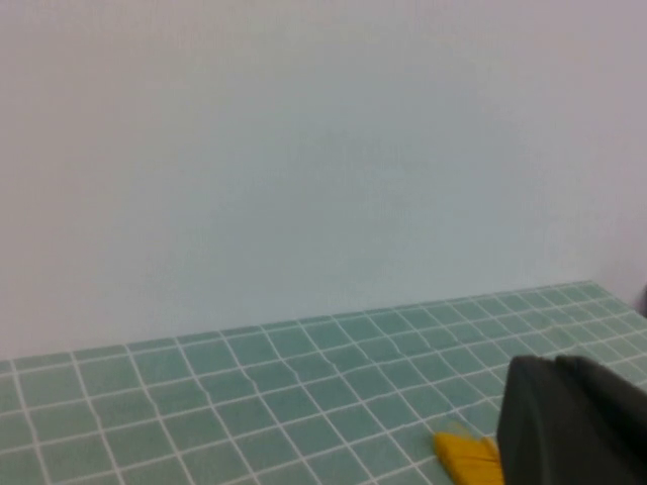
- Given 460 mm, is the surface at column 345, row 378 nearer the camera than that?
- no
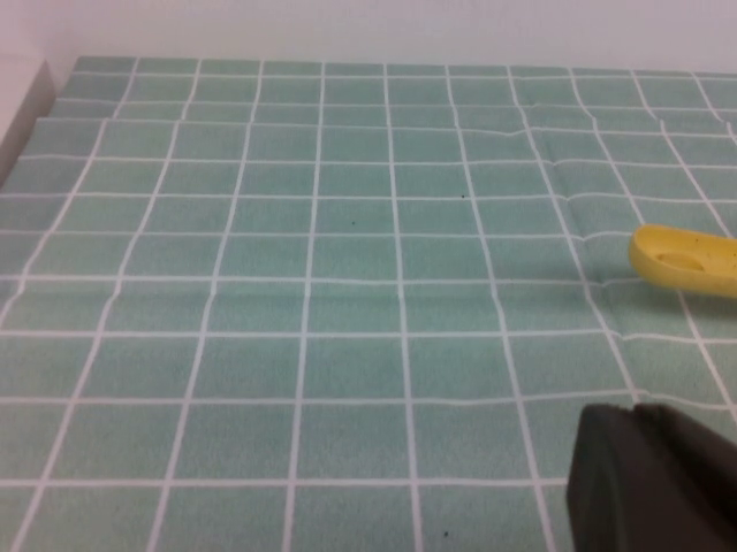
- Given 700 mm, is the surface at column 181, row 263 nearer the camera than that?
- yes
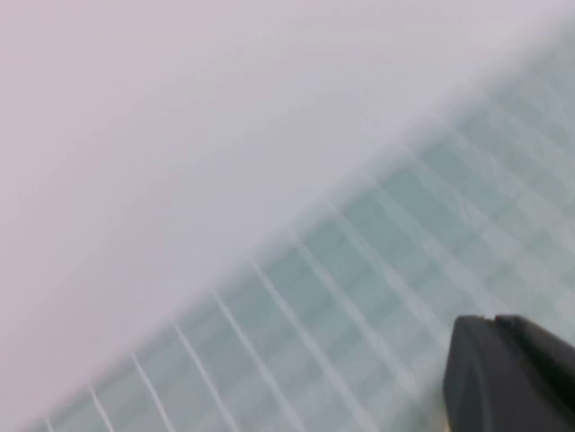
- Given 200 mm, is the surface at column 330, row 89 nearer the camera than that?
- no
